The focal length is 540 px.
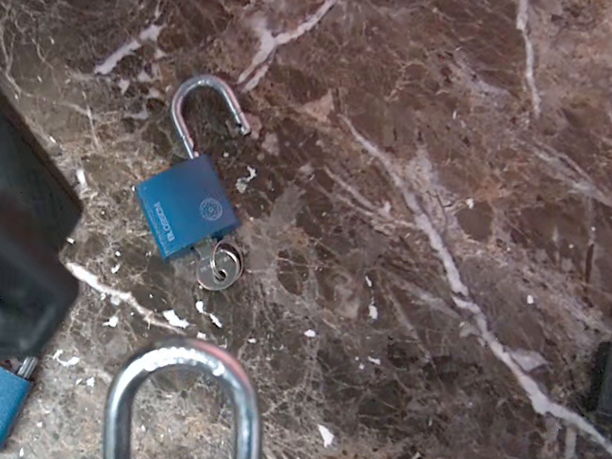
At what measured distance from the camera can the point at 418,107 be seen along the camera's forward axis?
282 millimetres

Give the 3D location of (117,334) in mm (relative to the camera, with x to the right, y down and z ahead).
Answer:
(-85, 44, 230)

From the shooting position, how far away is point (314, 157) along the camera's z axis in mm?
267

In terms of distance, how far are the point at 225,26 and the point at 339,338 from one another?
0.503 ft

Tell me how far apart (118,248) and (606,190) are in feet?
0.720

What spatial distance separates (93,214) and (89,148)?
0.105 ft

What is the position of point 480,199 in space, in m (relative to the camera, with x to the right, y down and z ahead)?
(0.074, -0.011, 0.274)

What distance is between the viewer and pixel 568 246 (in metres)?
0.275

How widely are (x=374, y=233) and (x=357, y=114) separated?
55 mm

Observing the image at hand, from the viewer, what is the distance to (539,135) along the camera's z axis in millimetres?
287

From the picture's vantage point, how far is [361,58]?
0.933 ft

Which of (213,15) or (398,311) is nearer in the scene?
(398,311)

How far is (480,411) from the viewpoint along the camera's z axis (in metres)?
0.249

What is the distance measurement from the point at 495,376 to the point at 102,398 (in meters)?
0.169

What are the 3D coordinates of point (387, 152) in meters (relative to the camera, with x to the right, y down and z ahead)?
(0.034, -0.032, 0.273)

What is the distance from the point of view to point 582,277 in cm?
27.2

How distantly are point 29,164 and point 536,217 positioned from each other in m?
0.240

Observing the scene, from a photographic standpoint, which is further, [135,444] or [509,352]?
[509,352]

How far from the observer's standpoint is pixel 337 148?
0.270m

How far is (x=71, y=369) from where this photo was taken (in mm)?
222

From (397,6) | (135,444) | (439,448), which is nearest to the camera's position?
(135,444)

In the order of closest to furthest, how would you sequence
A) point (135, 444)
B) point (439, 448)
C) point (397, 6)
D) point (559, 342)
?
point (135, 444) < point (439, 448) < point (559, 342) < point (397, 6)
